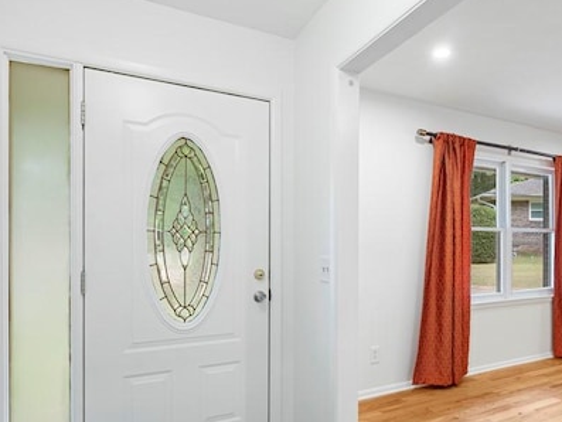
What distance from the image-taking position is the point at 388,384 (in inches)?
126

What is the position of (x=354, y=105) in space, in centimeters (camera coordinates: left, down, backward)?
(-39, -53, -211)

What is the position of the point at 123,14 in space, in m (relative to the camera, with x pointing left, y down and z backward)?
(0.77, -0.98, -2.34)

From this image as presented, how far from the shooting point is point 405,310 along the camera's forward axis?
11.0 ft

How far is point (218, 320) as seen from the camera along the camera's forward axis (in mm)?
2305

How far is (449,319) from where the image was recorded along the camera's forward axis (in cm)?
323

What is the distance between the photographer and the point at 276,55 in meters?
2.60

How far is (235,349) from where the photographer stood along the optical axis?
2.32 meters

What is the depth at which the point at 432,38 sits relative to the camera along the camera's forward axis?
2500 mm

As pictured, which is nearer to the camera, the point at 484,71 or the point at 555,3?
the point at 555,3

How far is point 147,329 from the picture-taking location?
2.19 meters

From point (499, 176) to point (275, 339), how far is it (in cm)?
296

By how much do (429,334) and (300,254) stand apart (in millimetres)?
1609

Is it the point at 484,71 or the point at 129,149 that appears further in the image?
the point at 484,71

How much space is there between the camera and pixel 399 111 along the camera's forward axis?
11.4 ft

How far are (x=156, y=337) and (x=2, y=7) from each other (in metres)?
1.66

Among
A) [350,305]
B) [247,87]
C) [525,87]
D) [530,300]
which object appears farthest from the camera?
[530,300]

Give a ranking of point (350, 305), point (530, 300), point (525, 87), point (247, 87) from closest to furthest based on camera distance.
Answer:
point (350, 305)
point (247, 87)
point (525, 87)
point (530, 300)

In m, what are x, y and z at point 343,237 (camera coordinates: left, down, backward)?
(-0.32, 0.14, -2.02)

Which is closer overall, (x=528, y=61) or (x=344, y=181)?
(x=344, y=181)

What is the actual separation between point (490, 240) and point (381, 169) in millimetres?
1520

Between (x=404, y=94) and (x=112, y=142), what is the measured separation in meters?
2.32

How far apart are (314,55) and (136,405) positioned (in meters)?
2.09
